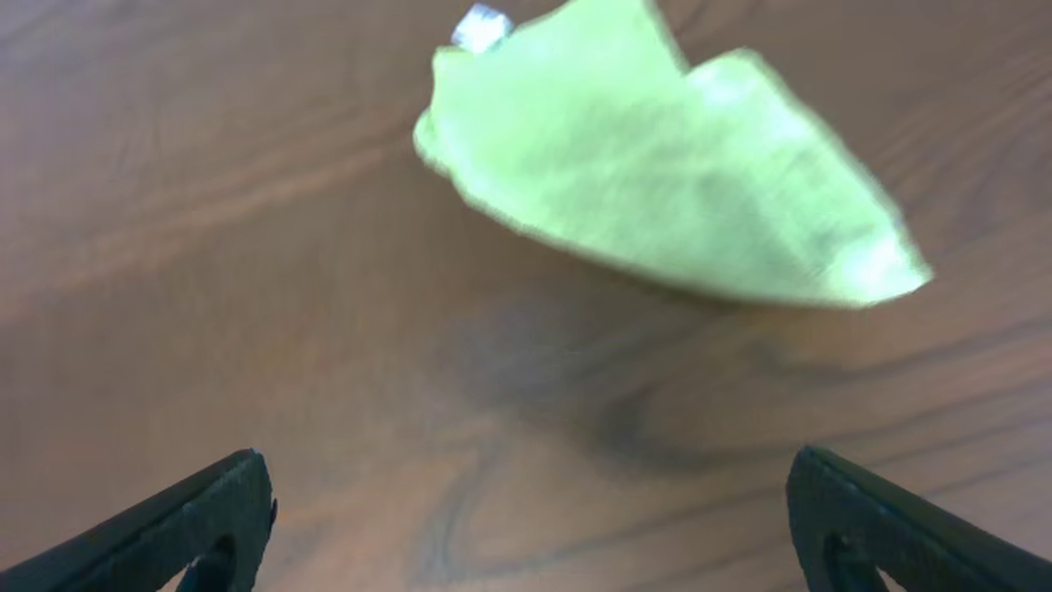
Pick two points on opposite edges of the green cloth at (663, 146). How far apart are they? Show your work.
Actual size ≈ 26.9 cm
Edge pixels: (434, 63), (906, 235)
Size in pixels = sqrt((906 - 434)^2 + (235 - 63)^2) = 502 px
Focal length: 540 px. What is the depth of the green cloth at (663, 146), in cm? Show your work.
Distance = focal length * actual size / size in pixels = 540 * 26.9 / 502 = 28.9 cm
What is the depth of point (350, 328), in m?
0.276
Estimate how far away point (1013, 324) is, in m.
0.235
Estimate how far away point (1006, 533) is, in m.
0.205
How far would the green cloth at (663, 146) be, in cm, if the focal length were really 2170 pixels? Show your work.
Distance = focal length * actual size / size in pixels = 2170 * 26.9 / 502 = 116.3 cm
